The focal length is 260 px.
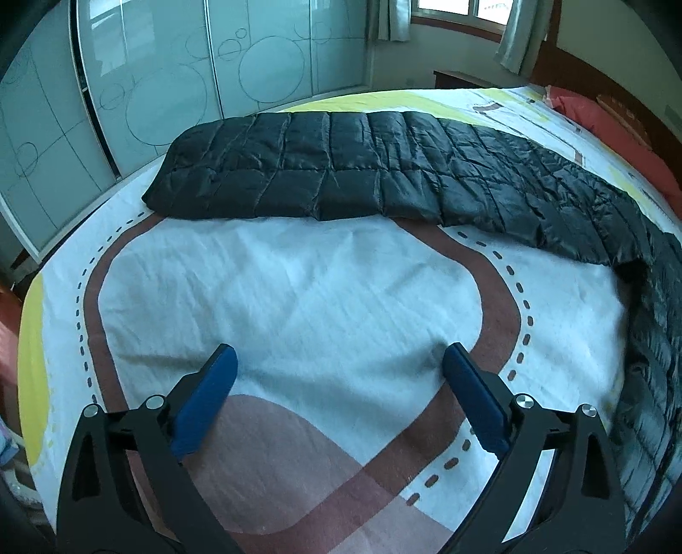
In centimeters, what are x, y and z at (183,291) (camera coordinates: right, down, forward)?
(-8.9, 0.7, 13.1)

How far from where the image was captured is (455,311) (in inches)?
4.91

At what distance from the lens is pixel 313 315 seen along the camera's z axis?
125 mm

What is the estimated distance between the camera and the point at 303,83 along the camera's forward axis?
1467mm

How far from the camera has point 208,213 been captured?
0.536 ft

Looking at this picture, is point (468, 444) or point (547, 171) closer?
point (468, 444)

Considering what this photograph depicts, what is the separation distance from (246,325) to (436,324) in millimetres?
92

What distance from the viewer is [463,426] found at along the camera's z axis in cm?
9.3

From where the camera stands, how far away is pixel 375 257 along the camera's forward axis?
0.144 metres

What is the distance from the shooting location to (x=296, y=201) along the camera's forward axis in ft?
0.524

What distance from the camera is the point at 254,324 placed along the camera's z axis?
0.122m

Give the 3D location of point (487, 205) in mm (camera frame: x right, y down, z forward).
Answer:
(93, -47, 147)

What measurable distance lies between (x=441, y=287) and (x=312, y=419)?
91 mm

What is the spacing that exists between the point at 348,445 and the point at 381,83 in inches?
93.12

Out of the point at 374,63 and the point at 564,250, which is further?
the point at 374,63

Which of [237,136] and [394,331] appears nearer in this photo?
[394,331]

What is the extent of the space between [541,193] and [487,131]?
116mm

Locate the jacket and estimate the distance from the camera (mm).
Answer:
(383, 179), 165 mm
